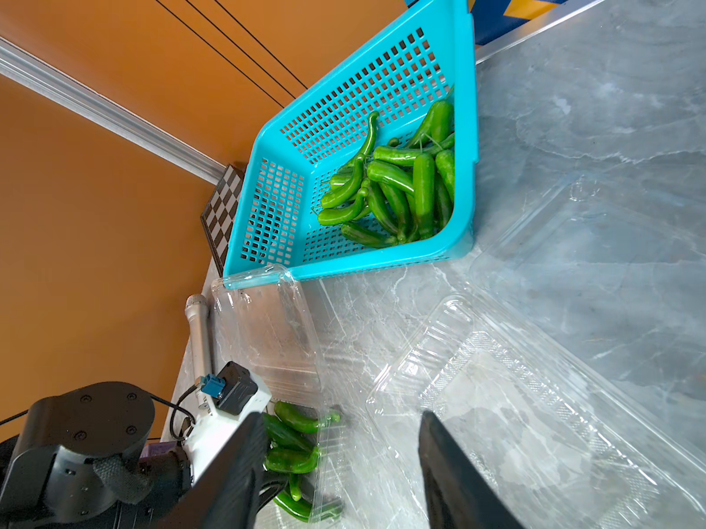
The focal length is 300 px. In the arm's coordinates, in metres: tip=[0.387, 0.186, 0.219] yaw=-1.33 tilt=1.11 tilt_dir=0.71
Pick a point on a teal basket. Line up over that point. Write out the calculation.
Teal basket: pixel (417, 59)
Spot straight below the gripper: (520, 424)
Gap right in the image ≈ -0.006 m
Gap up in the image ≈ 0.348 m
Image right, in the arm's axes = (cos(yaw), sin(yaw)) = (cos(-1.33), sin(-1.33)) = (0.238, -0.971)
Image up, in the arm's axes = (-sin(yaw), cos(yaw)) = (0.971, 0.238)
Move = gap right · image right + gap up · image up = -0.006 · (0.238, -0.971) + 0.348 · (0.971, 0.238) = (0.336, 0.089) m
Target = tip + move = (0.387, 0.186) + (0.336, 0.089) = (0.723, 0.275) m
Distance to move = √(0.336² + 0.089²) = 0.348 m
Lined up to begin with (within 0.02 m)? 0.348 ≥ 0.02, so no
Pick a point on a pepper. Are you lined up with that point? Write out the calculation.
Pepper: pixel (282, 434)
Spot straight below the gripper: (520, 424)
Gap right in the image ≈ -0.254 m
Gap up in the image ≈ -0.015 m
Image right, in the arm's axes = (cos(yaw), sin(yaw)) = (cos(-1.33), sin(-1.33)) = (0.238, -0.971)
Image up, in the arm's axes = (-sin(yaw), cos(yaw)) = (0.971, 0.238)
Move = gap right · image right + gap up · image up = -0.254 · (0.238, -0.971) + (-0.015) · (0.971, 0.238) = (-0.075, 0.243) m
Target = tip + move = (0.387, 0.186) + (-0.075, 0.243) = (0.312, 0.429) m
Distance to move = √((-0.075)² + 0.243²) = 0.254 m
Lined up (within 0.02 m)? 0.254 ≥ 0.02, so no
